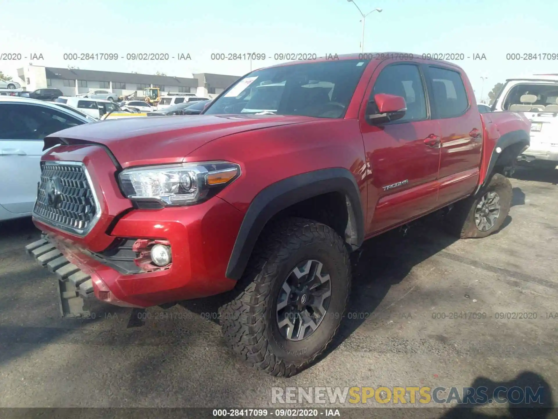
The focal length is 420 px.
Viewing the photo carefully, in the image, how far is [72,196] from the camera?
2305mm

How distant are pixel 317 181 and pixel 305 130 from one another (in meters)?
0.35

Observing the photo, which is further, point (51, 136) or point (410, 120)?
point (410, 120)

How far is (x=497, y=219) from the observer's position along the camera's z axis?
5.23m

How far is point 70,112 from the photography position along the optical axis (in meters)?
5.11

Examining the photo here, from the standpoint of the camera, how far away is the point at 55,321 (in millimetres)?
3098

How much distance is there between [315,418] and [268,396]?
29 centimetres

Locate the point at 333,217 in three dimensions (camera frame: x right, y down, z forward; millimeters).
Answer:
(371, 52, 2840)

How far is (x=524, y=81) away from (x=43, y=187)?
29.6 feet

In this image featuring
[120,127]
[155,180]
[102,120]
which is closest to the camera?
[155,180]

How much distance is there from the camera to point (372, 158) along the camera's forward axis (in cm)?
288

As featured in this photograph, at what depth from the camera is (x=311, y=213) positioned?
2805 mm

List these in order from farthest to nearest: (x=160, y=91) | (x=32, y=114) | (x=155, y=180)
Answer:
(x=160, y=91), (x=32, y=114), (x=155, y=180)

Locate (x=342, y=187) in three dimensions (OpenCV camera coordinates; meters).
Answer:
(0.39, -0.13, 2.60)

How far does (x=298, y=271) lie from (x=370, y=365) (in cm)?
81

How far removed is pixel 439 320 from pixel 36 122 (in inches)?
184

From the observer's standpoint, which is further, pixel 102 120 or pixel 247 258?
pixel 102 120

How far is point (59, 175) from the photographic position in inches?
95.0

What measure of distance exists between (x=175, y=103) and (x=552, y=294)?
25782 millimetres

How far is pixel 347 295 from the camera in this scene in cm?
284

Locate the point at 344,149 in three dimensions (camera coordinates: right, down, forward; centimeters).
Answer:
(42, -38, 268)

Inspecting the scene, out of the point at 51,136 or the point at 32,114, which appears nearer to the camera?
the point at 51,136

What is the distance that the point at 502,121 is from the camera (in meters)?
4.71
